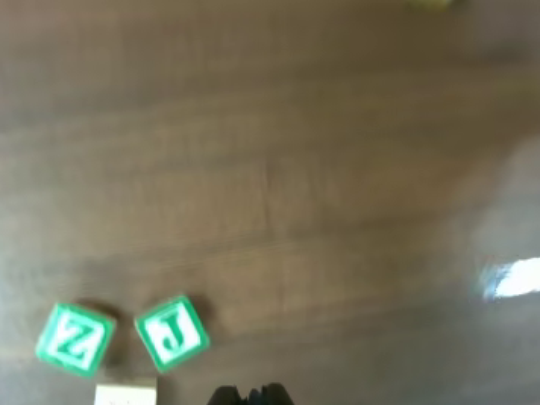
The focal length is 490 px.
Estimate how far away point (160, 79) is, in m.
0.291
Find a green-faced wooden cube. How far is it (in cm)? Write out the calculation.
Location: (169, 326)
Opposite edges: (146, 347), (199, 319)
Size in pixels = sqrt((199 - 146)^2 + (347 - 319)^2) = 60 px
True size ≈ 3.1 cm
Distance = focal length * true size / size in pixels = 490 * 3.1 / 60 = 25.3 cm
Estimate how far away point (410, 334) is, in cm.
30.9
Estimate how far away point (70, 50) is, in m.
0.283
